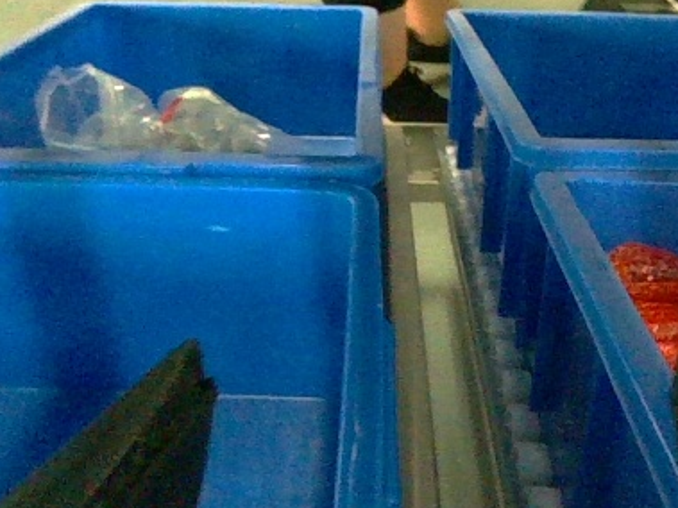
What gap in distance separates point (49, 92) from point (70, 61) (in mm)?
124

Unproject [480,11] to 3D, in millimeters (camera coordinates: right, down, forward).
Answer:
(169, -290, 830)

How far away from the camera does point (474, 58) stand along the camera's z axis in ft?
2.08

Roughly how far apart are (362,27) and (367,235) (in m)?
0.46

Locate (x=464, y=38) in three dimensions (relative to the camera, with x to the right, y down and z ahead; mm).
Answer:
(125, -216, 699)

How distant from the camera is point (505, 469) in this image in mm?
484

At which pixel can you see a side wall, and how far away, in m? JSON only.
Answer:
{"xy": [364, 351], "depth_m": 0.285}

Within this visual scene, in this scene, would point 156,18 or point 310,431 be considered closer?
point 310,431

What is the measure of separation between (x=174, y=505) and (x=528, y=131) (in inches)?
16.25

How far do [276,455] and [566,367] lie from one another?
0.590ft

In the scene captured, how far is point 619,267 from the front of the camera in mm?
406

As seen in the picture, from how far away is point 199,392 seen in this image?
0.313 feet

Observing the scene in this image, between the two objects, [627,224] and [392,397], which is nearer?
[392,397]

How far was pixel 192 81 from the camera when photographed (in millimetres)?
875

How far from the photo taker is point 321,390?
18.77 inches

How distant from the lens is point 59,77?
680mm

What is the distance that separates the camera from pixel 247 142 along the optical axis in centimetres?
72.2

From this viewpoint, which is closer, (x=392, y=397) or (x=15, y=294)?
(x=392, y=397)
